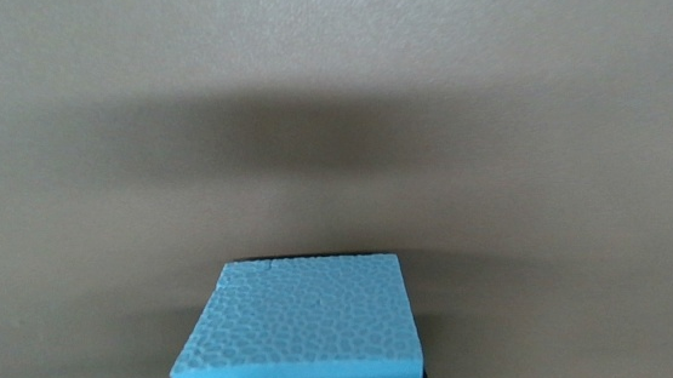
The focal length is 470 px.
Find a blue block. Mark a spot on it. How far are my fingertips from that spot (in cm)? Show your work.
Where the fingertips would meet: pixel (313, 362), depth: about 16.4 cm
Blue block: pixel (297, 372), depth: about 11.4 cm
Forward = object depth - fingertip depth = 11.4 - 16.4 = -5.0 cm
Right of the fingertips: about -0.1 cm
Down from the fingertips: about -1.6 cm
Distance = sqrt(forward^2 + right^2 + down^2) = sqrt((-5.0)^2 + (-0.1)^2 + (-1.6)^2) = 5.3 cm
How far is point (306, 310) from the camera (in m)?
0.136
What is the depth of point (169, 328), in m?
0.172
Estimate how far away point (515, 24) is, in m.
0.142
